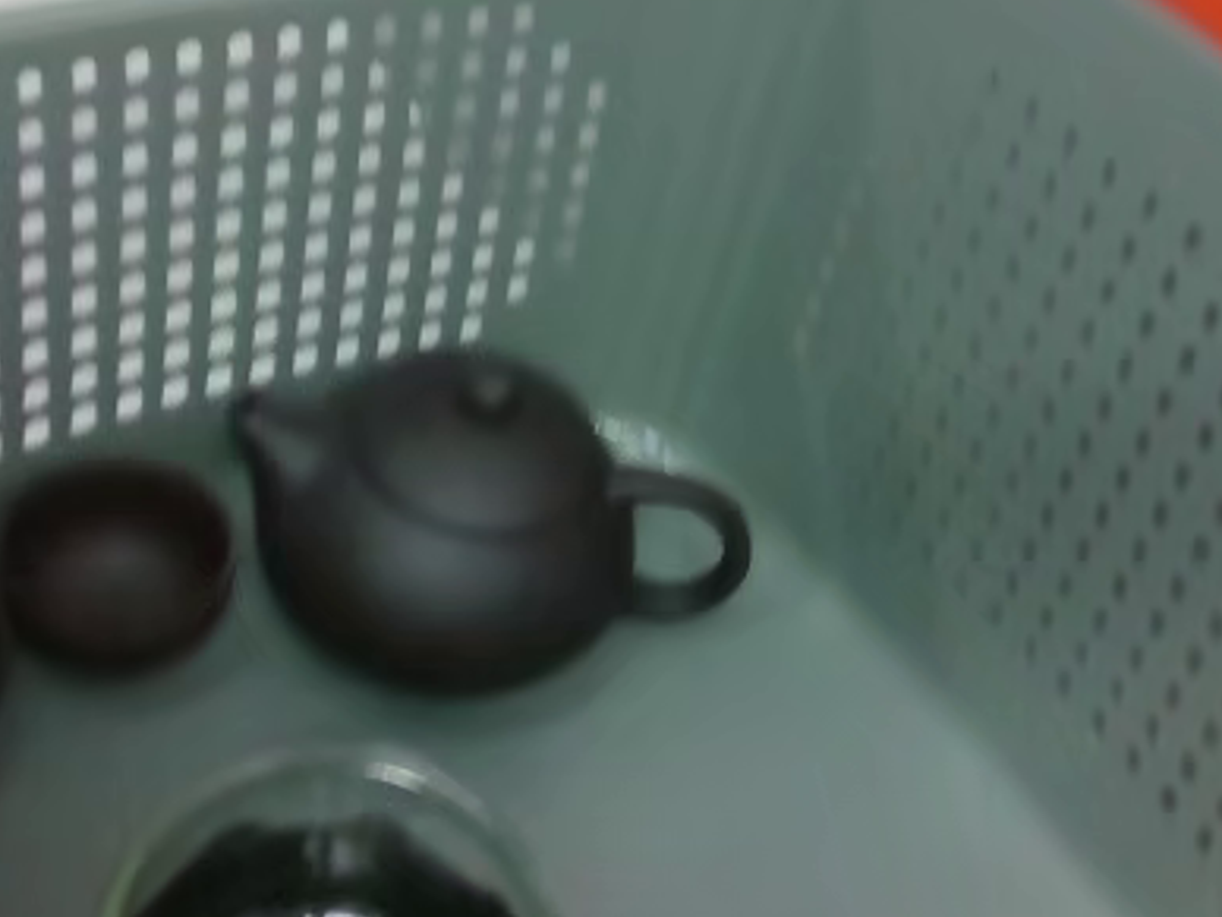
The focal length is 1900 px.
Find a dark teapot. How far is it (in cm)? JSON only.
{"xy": [445, 505], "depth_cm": 37.0}
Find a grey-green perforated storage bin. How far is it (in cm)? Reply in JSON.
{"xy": [962, 184], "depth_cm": 37.0}
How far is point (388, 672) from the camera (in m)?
0.378
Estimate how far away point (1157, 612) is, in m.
0.362
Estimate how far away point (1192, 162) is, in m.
0.329
